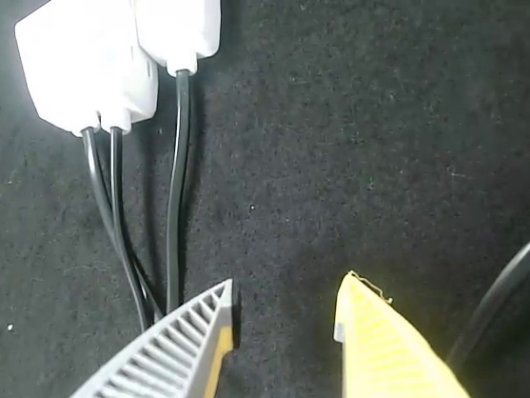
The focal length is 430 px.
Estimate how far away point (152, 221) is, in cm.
17.3
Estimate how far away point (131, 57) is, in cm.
16.0
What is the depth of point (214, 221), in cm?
16.4
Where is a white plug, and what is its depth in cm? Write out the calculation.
Location: (179, 30)
Endpoints: (139, 38), (219, 38)
Apparent size = 219 - 139 = 80 px
Real size ≈ 3.0 cm
Depth = focal length · real size / apparent size = 430 · 3.0 / 80 = 16.1 cm
